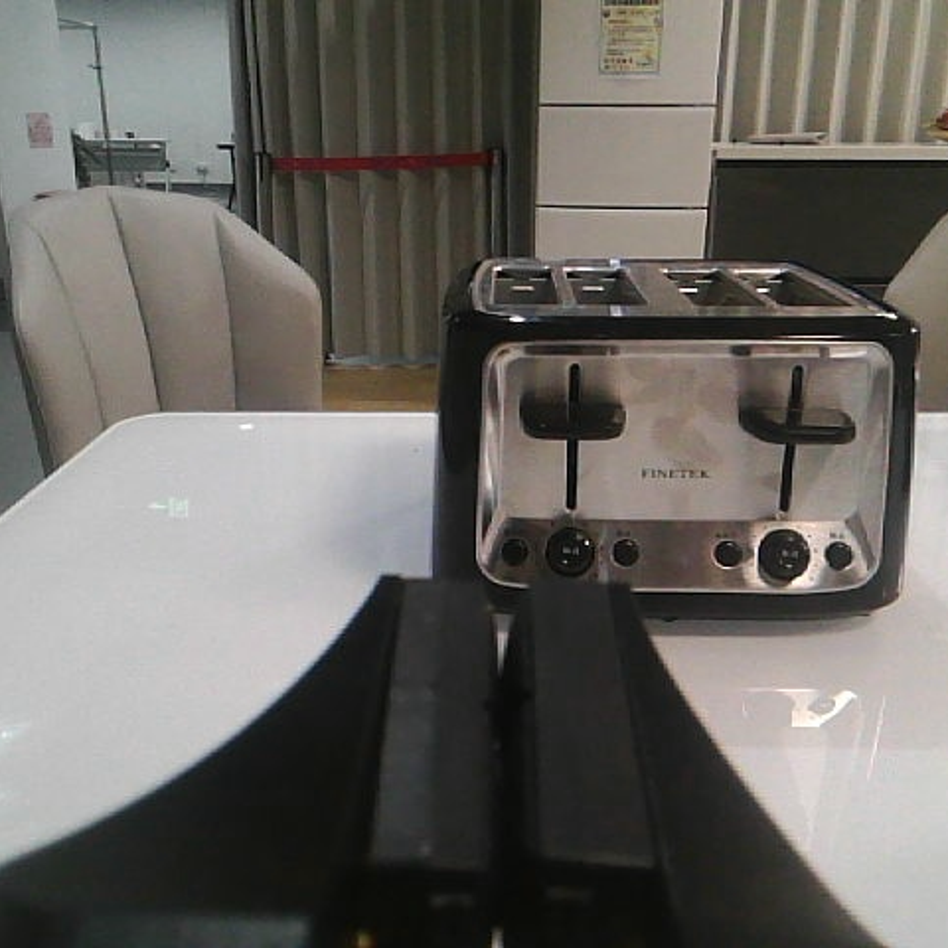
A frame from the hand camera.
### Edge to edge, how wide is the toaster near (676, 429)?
24.7 centimeters

